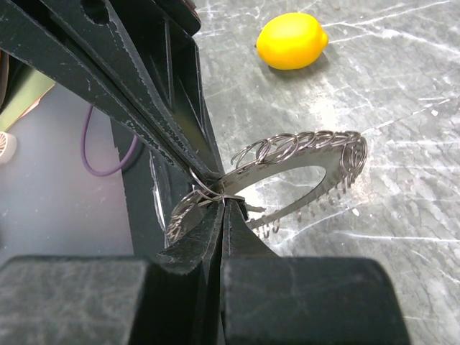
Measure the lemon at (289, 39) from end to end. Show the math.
True span ~ 7.5 cm
Edge pixels: (270, 20), (312, 62)
Span in pixels = sqrt((312 - 270)**2 + (62 - 20)**2) = 59 px
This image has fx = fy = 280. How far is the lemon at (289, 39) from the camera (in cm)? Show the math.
Distance = focal length * true span / span in pixels = 280 * 7.5 / 59 = 35.6 cm
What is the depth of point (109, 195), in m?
0.43
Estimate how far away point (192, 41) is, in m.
0.15
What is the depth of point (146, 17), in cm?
12.9
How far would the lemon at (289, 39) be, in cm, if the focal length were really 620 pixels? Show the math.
Distance = focal length * true span / span in pixels = 620 * 7.5 / 59 = 78.8 cm
